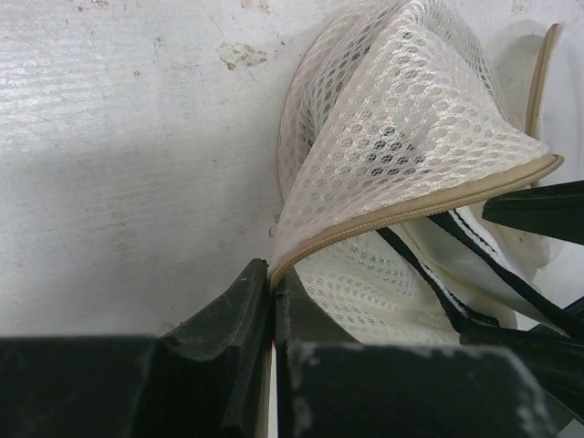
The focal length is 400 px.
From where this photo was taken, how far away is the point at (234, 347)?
About 2.8 inches

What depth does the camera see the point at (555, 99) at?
About 11.9 inches

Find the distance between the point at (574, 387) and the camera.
About 5.7 inches

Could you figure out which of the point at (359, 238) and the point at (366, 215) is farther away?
The point at (359, 238)

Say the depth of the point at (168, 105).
About 6.2 inches

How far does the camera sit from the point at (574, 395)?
About 5.8 inches

